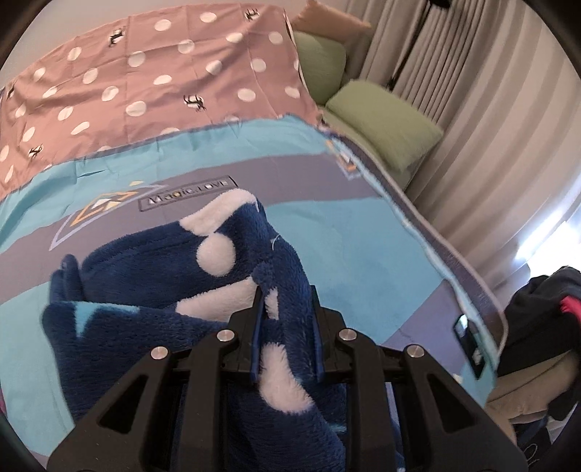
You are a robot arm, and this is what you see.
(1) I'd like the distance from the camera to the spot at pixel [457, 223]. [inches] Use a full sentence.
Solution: From where the picture was taken, the spot at pixel [457, 223] is about 34.1 in away.
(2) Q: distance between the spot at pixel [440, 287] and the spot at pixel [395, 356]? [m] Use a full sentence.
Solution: The straight-line distance between the spot at pixel [440, 287] and the spot at pixel [395, 356] is 0.402 m.
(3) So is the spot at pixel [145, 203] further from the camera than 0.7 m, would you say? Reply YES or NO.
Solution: NO
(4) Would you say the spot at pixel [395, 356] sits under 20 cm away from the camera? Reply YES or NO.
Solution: YES
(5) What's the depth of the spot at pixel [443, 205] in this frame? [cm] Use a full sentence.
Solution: The range from the camera to the spot at pixel [443, 205] is 91.1 cm.
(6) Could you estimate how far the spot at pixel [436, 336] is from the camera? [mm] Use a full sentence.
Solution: The estimated depth of the spot at pixel [436, 336] from the camera is 282 mm.
